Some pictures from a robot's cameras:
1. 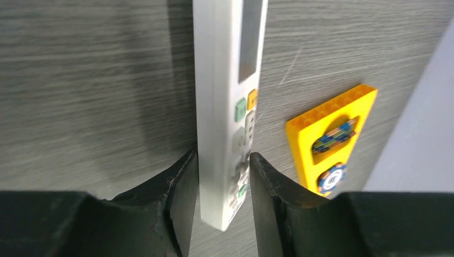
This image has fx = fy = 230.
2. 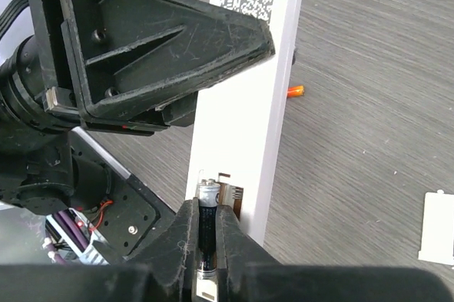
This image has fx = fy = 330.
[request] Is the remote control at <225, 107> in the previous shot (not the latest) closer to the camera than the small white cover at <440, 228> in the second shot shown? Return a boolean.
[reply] True
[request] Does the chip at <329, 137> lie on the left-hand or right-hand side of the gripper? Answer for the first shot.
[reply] Right.
